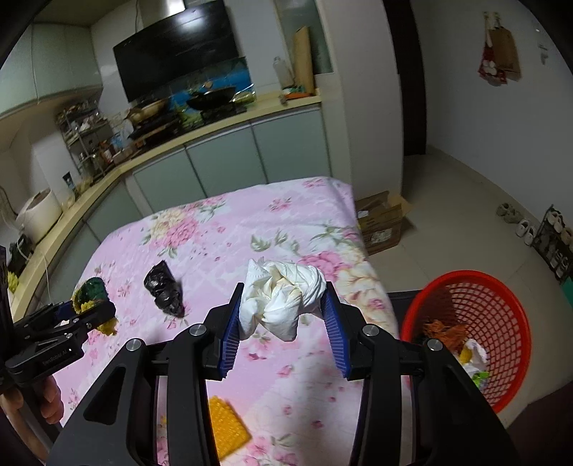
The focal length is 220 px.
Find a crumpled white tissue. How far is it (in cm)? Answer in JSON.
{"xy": [281, 295], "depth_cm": 10.2}
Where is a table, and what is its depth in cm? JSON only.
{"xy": [222, 229], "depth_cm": 39.0}
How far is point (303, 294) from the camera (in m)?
0.105
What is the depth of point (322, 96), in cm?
94.4
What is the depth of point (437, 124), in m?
1.617
